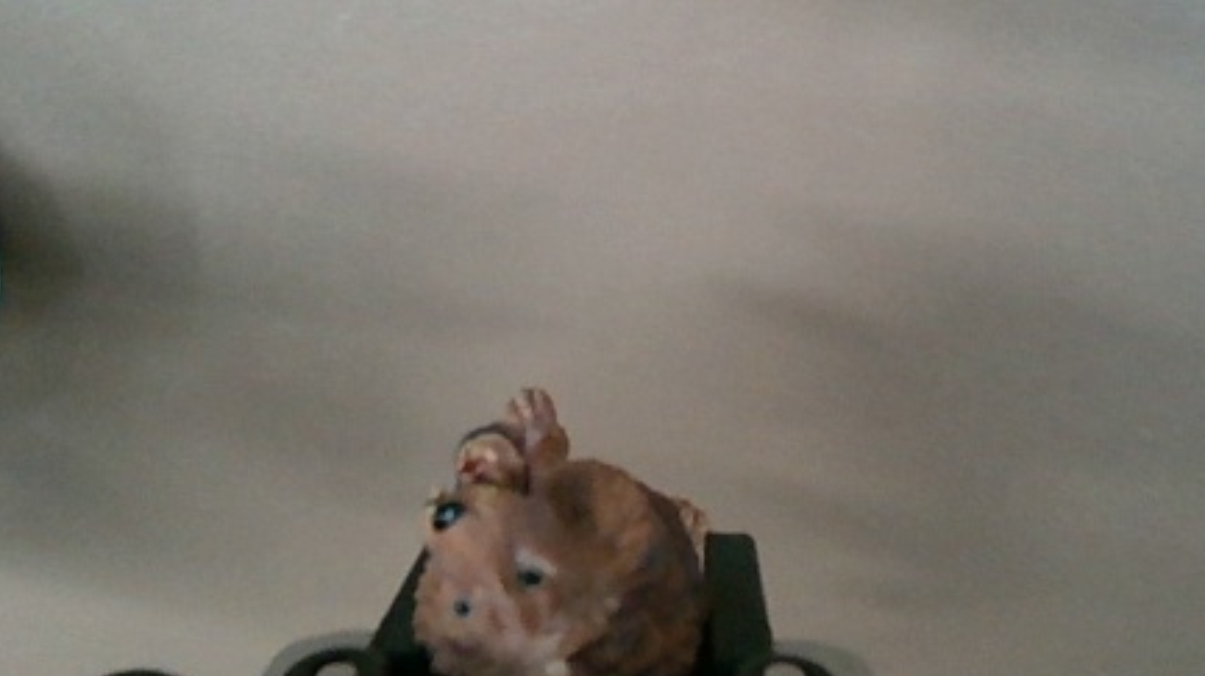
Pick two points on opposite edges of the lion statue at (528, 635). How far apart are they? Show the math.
Physical size ≈ 3.2 cm
Opposite edges: (416, 635), (702, 635)
Size in pixels = 702 − 416 = 286 px
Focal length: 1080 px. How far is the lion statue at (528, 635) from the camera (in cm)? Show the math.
Distance = focal length × physical size / size in pixels = 1080 × 3.2 / 286 = 12.1 cm
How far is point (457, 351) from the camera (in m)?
0.269
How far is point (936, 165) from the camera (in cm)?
24.2
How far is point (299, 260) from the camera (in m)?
0.266
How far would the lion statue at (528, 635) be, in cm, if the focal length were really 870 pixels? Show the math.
Distance = focal length × physical size / size in pixels = 870 × 3.2 / 286 = 9.7 cm
